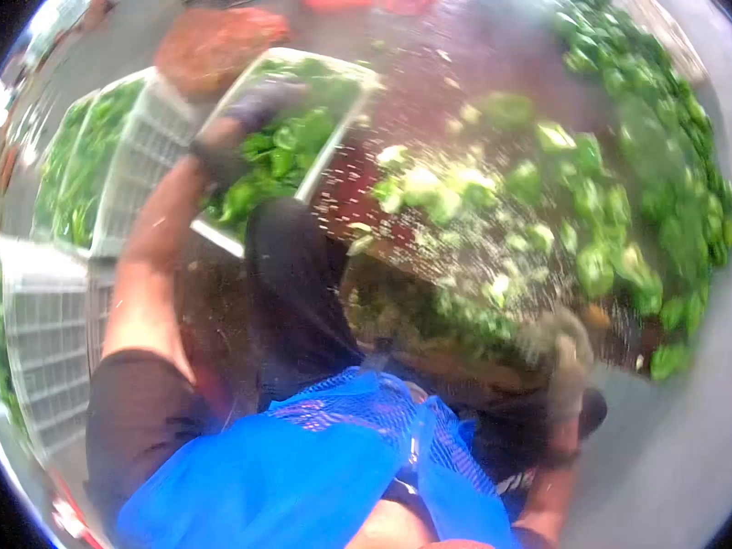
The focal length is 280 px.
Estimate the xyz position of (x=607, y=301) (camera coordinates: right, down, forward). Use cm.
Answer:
(49.6, 6.1, 41.9)

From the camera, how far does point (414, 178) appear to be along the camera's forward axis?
0.416m

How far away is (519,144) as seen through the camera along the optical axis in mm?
448

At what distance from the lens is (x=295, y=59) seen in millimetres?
546

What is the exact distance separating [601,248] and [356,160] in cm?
50.1

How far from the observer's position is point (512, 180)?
0.425 meters

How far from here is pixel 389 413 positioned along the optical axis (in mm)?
254

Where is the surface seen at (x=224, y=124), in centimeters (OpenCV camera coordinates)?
(-16.4, -16.8, 25.7)

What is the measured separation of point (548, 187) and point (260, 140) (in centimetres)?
61.1

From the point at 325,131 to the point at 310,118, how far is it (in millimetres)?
47

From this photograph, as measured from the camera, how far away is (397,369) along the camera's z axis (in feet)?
1.517

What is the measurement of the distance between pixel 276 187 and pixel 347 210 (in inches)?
9.84

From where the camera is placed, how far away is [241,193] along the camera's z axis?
0.614 m

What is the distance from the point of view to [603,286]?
408mm

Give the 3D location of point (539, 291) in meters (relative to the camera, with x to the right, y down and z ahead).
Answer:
(0.316, 0.035, 0.445)

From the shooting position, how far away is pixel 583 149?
0.379 m
